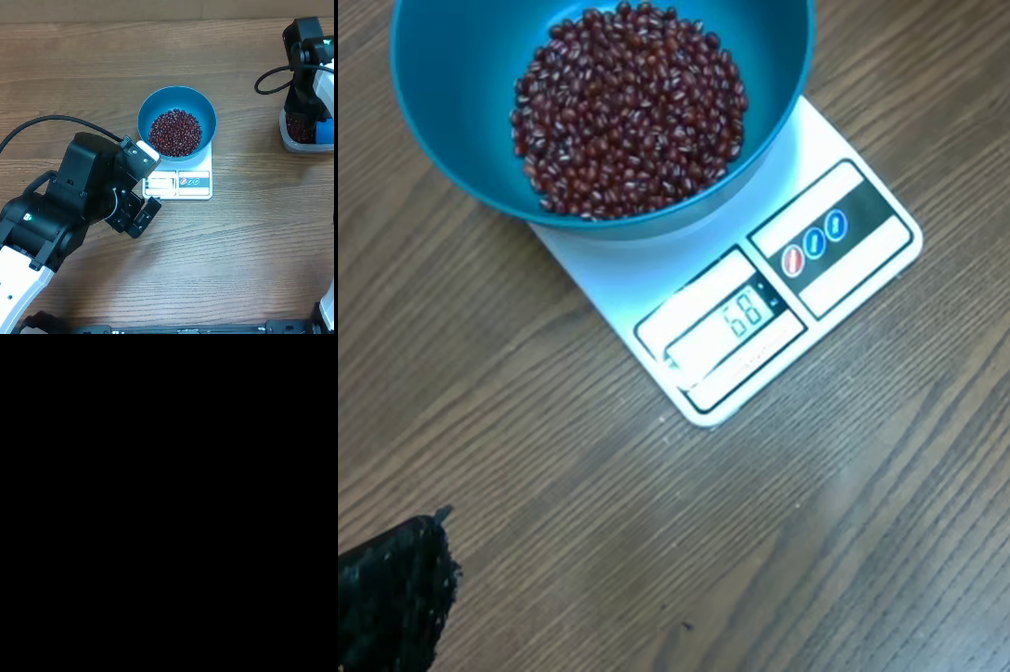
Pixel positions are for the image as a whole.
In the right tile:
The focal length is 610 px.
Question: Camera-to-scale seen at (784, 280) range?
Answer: 302 millimeters

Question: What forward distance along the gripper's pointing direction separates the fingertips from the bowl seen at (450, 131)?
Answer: 194 millimeters

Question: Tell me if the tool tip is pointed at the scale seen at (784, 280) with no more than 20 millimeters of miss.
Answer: no

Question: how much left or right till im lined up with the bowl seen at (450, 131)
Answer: 125 millimeters left

